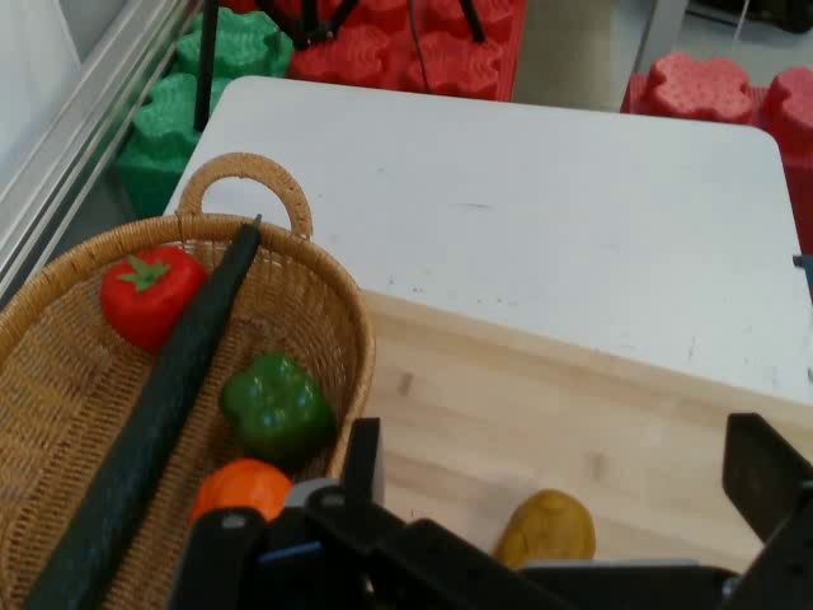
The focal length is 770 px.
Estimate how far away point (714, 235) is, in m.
0.700
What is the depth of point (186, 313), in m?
0.541
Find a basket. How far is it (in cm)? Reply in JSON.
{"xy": [337, 318], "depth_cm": 58.2}
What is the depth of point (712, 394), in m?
0.590
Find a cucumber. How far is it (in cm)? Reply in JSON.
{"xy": [153, 431], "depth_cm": 50.1}
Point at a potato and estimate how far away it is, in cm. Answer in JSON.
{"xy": [550, 529], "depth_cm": 46.4}
